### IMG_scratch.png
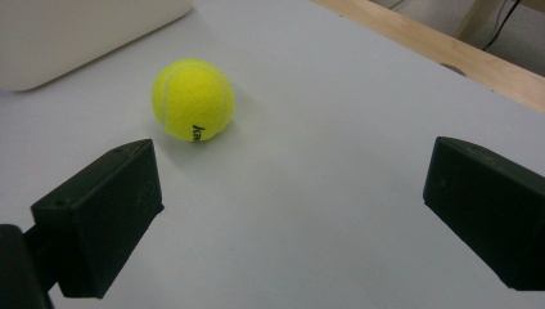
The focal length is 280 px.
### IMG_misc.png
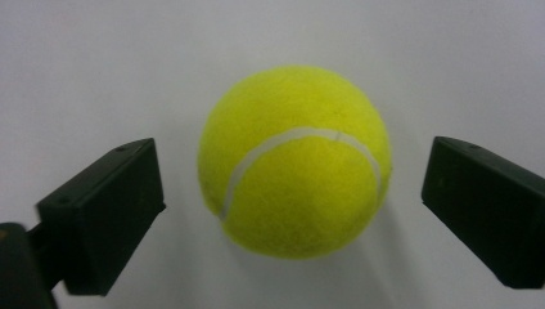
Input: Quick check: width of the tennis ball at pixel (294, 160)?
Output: 60 mm
